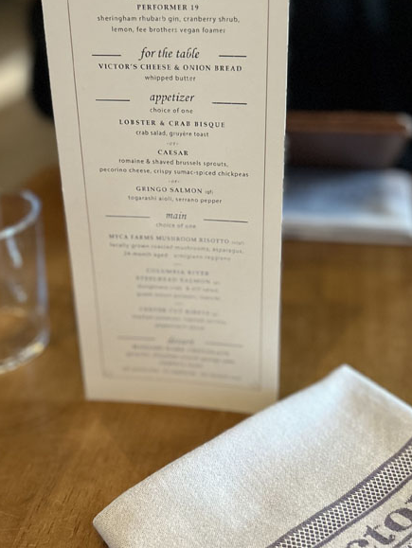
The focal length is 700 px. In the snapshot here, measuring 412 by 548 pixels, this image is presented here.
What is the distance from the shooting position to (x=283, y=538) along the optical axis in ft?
1.15

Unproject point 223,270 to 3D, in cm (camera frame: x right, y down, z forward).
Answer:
(1, 0, 44)

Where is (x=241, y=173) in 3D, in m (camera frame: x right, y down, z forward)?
(0.02, -0.06, 0.41)

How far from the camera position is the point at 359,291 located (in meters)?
0.61

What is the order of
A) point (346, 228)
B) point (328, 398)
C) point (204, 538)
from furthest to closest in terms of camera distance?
point (346, 228), point (328, 398), point (204, 538)

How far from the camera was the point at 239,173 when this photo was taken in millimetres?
410

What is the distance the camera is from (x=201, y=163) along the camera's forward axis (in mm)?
412

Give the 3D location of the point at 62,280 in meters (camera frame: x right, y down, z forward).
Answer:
(-0.13, 0.01, 0.63)

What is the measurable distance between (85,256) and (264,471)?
18cm

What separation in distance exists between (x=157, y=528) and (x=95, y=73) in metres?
0.25

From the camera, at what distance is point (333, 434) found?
41cm

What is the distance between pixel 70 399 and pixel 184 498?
0.15 metres

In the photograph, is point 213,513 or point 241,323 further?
point 241,323

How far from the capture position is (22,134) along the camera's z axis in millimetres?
2873

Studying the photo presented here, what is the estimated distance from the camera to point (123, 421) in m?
0.47

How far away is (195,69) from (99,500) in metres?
0.25

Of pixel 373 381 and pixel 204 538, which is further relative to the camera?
pixel 373 381

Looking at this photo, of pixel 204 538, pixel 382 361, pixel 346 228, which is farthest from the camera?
pixel 346 228

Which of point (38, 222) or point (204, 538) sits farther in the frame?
point (38, 222)

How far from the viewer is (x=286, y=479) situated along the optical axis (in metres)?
0.38

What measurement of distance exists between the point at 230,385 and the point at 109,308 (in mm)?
98

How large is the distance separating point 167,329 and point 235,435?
3.9 inches

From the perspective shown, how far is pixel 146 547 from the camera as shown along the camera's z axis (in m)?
0.35
